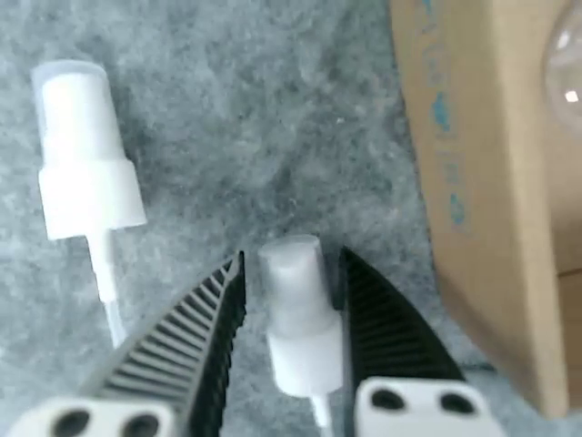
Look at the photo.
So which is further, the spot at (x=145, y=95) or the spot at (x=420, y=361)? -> Probably the spot at (x=145, y=95).
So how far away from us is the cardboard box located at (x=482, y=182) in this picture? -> Roughly 8.1 cm from the viewpoint.
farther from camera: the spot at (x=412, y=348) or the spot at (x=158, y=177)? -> The spot at (x=158, y=177) is farther.
